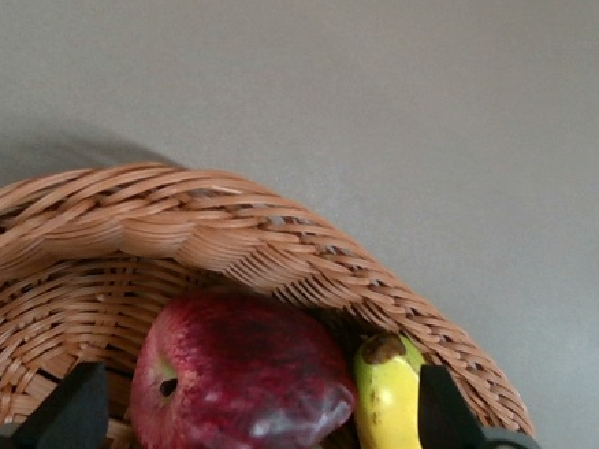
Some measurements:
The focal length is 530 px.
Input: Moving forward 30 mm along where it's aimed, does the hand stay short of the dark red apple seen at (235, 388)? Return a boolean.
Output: False
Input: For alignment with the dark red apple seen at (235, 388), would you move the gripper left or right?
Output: left
